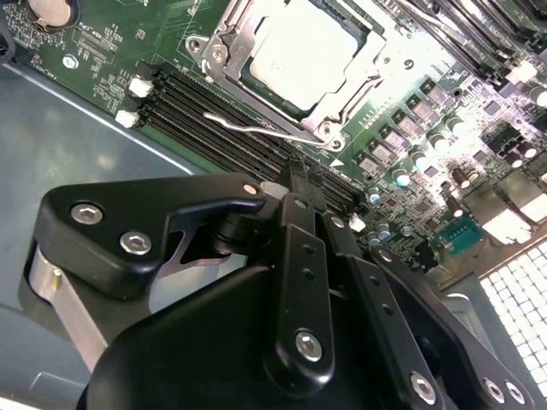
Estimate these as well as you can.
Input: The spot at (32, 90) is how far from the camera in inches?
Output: Close to 7.0 inches.
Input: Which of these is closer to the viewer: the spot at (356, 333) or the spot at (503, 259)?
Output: The spot at (356, 333) is in front.
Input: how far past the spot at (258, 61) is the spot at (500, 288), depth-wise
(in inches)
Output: It's 1.0 inches farther away.
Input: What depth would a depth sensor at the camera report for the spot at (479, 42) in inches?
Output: Roughly 6.3 inches from the viewpoint.
